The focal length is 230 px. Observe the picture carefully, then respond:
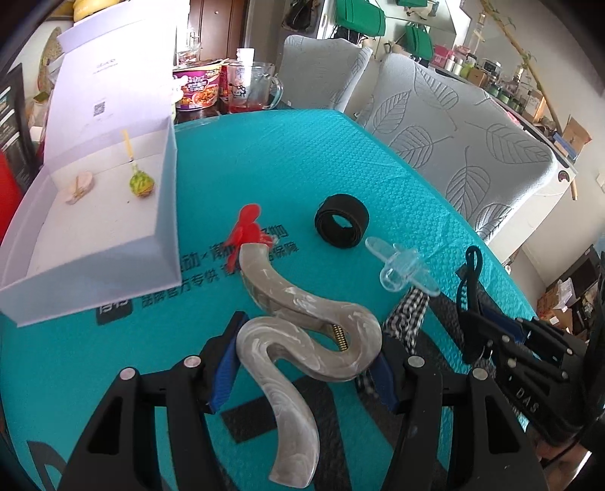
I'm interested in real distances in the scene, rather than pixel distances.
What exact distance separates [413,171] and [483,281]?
18.2cm

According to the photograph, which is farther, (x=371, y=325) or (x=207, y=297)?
(x=207, y=297)

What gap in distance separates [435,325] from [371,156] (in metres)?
0.244

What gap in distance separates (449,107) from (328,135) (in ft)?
0.974

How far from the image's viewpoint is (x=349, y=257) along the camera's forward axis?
198 millimetres

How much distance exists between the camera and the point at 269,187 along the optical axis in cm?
23.7

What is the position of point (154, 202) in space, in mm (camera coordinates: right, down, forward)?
(-151, -55, 201)

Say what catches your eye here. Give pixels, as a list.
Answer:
- white box (168, 196)

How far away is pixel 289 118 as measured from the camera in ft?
1.104

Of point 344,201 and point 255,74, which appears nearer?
point 344,201

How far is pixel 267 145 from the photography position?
28.9 cm

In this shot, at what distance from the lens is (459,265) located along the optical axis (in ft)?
0.692

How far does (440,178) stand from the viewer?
0.381m

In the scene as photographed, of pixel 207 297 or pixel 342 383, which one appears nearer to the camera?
pixel 342 383

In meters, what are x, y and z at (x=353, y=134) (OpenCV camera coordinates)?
(0.085, -0.197, 0.333)

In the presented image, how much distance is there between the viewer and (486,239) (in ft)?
1.113

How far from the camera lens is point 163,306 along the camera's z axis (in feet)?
0.479

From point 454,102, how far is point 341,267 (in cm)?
46.5
